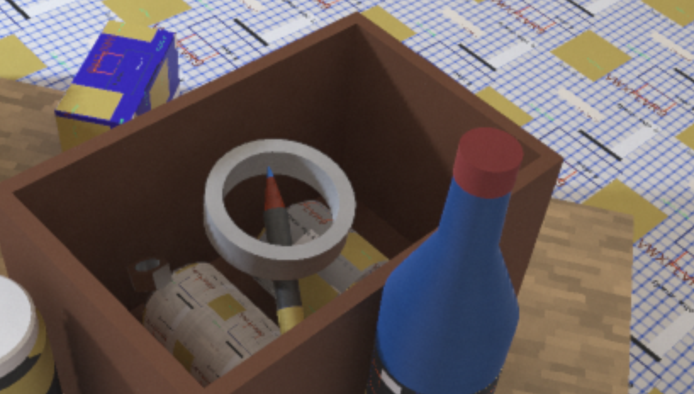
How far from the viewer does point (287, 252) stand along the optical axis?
61.4cm

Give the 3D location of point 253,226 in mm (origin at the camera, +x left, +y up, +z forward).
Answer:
(74, -24, 788)

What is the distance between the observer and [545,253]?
0.813 metres

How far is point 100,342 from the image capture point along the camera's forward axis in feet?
1.822

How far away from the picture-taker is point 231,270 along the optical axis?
77.0 centimetres

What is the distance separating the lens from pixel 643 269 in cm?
81.2

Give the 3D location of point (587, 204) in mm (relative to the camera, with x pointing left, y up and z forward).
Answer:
(-215, -7, 861)

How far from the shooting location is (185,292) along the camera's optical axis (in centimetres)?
66.9

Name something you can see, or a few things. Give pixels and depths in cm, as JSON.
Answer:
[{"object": "box", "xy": [119, 82], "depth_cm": 80.5}]

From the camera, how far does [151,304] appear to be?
67.5 cm

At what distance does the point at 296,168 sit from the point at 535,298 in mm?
236

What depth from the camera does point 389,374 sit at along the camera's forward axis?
0.538 metres
